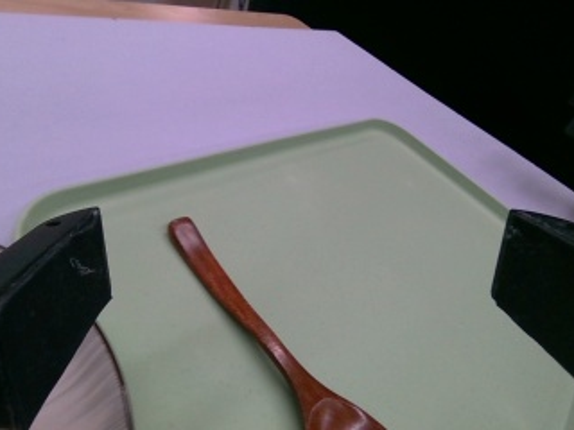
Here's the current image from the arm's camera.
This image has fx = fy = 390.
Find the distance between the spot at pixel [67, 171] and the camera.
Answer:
Close to 229 mm.
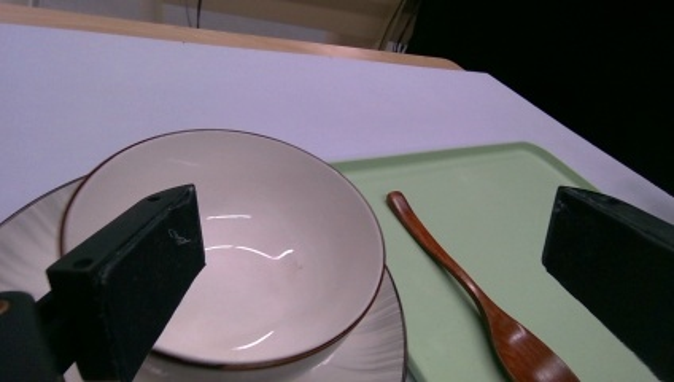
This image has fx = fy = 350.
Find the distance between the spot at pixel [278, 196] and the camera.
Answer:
Close to 188 mm.
